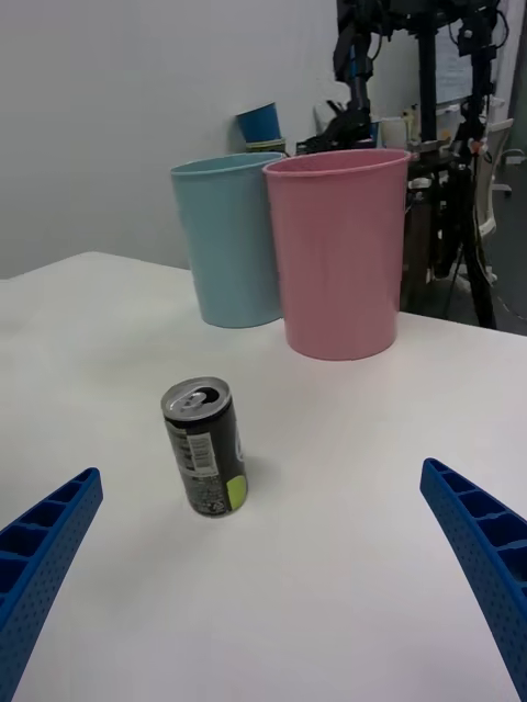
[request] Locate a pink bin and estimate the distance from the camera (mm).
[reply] (x=337, y=252), 461mm
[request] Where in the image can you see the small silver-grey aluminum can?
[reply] (x=206, y=445)
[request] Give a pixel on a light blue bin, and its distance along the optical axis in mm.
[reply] (x=230, y=238), 570mm
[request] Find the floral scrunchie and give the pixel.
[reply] Not in this picture.
